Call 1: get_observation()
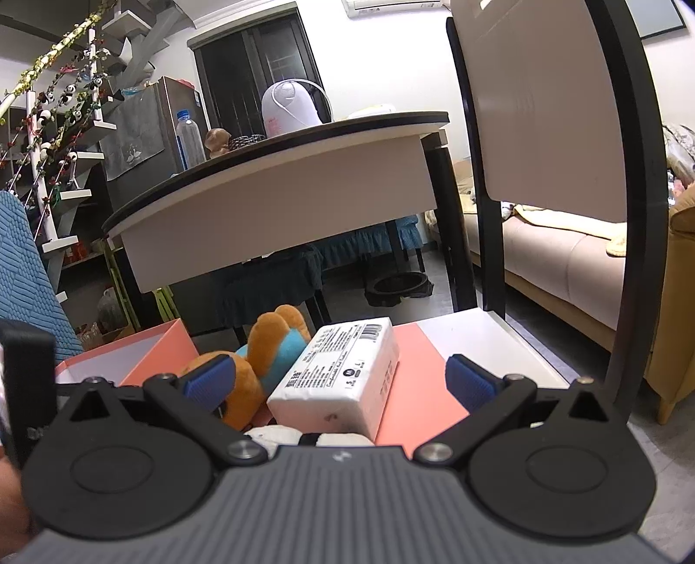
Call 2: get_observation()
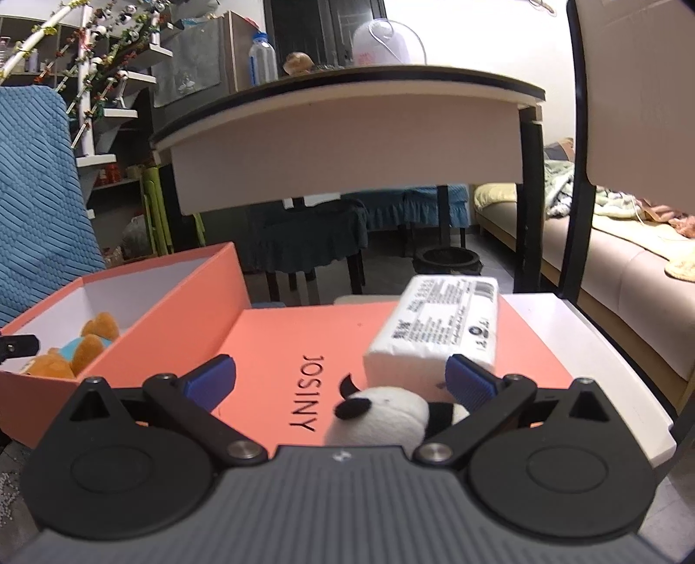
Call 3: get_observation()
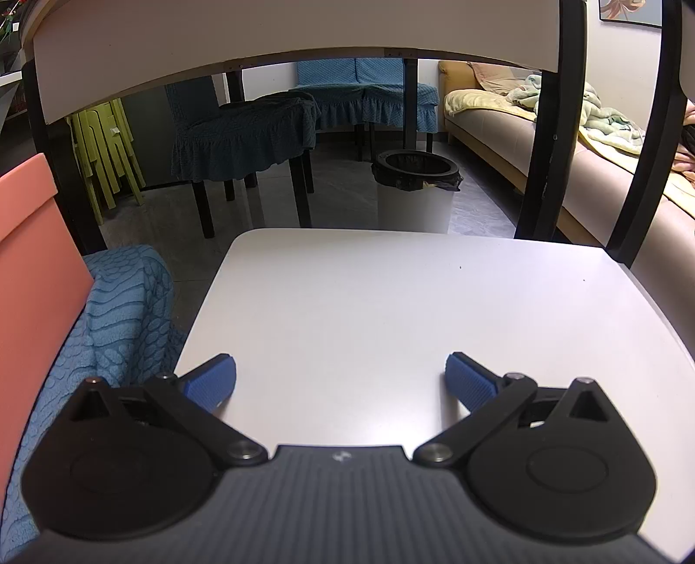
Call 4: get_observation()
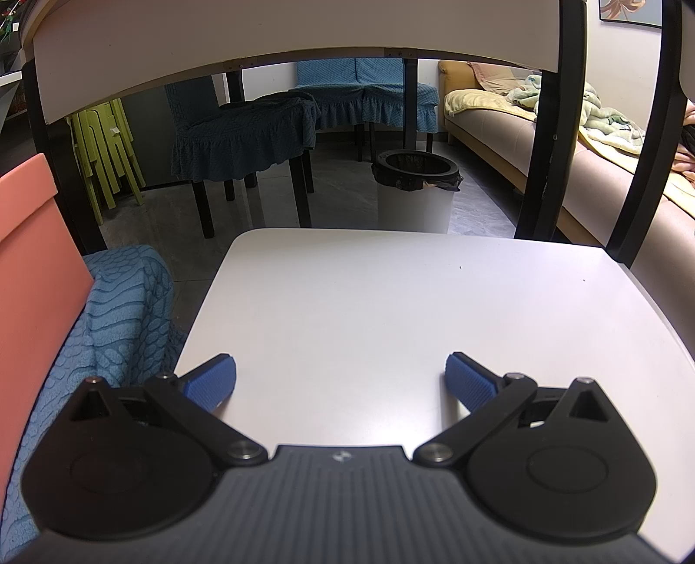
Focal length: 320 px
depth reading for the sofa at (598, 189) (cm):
59.8
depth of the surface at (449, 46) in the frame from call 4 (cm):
25.6
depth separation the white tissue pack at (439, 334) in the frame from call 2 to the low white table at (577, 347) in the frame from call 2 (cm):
9.5
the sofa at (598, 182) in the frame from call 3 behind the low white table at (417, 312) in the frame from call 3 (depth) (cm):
41.3
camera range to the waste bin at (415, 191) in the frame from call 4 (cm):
72.5
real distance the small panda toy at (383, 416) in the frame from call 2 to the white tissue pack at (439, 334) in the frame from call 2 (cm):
8.8
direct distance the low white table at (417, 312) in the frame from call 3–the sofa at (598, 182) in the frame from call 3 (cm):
77.8
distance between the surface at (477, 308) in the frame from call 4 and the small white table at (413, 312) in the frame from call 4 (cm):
4.2
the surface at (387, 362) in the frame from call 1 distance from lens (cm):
32.1
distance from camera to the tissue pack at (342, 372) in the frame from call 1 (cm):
26.7
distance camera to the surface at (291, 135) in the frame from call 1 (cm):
47.1
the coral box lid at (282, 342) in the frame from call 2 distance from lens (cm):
33.0
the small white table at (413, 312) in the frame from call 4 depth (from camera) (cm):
18.4
